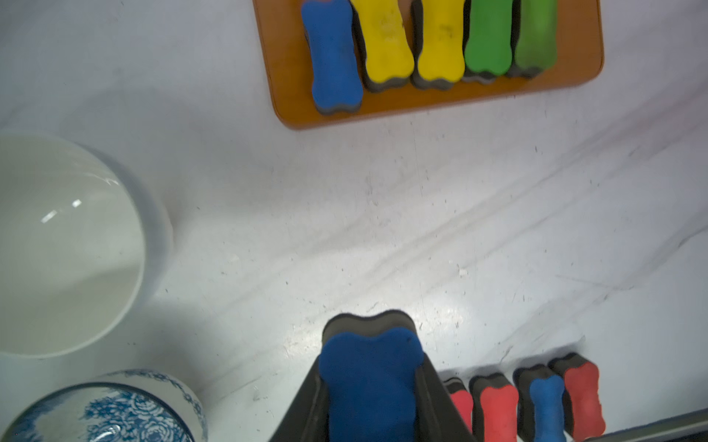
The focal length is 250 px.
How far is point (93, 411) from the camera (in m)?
0.145
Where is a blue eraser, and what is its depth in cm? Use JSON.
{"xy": [337, 89], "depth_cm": 17.7}
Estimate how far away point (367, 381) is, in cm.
7.6
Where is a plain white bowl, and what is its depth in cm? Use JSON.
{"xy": [72, 235], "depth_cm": 19.2}
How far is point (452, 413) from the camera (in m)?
0.065
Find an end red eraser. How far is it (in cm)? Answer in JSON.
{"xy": [495, 395], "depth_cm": 22.1}
